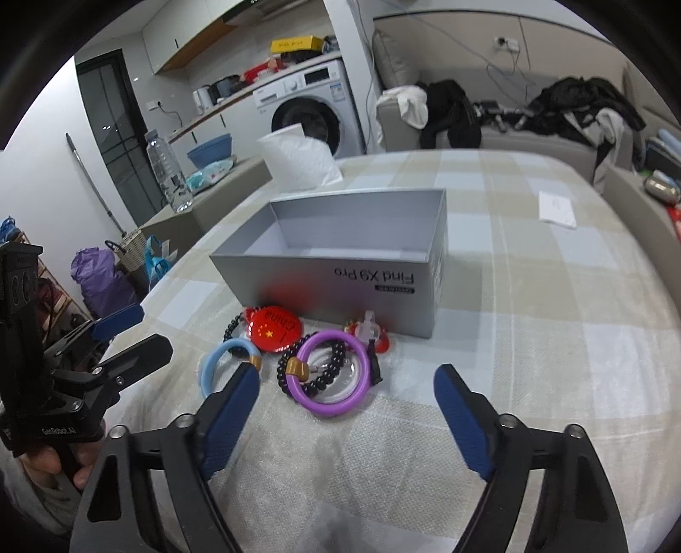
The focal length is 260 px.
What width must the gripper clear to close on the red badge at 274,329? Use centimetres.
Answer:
4 centimetres
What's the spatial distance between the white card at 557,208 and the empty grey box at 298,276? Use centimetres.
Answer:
32 centimetres
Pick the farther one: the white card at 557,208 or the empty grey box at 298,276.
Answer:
The white card
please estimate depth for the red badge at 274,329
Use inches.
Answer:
8 inches
